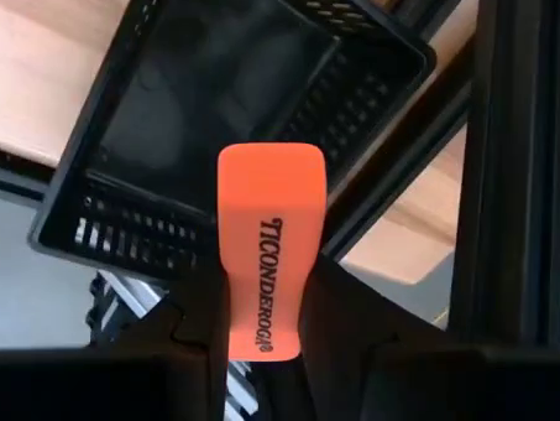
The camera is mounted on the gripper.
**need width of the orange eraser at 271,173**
2.1 centimeters

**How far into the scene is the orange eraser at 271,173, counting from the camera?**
7.9 centimeters

